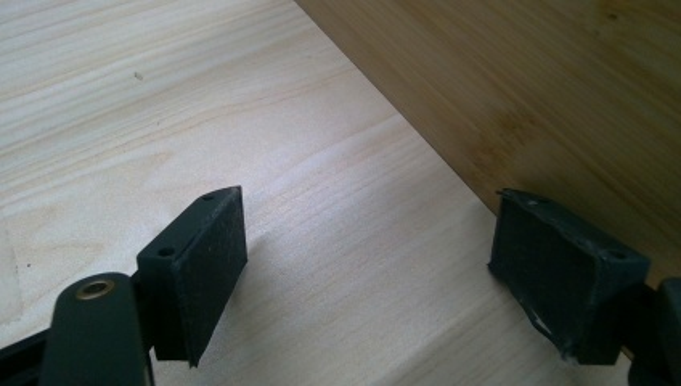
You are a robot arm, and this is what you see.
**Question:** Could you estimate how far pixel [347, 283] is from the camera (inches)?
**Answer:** 5.4 in

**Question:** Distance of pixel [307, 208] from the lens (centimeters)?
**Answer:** 15.2 cm

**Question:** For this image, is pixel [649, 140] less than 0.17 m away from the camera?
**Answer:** yes

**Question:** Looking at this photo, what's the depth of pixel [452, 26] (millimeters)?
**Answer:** 127 mm

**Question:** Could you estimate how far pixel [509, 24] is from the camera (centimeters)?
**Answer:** 10.8 cm

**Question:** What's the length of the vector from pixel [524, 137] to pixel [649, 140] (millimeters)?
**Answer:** 36 mm

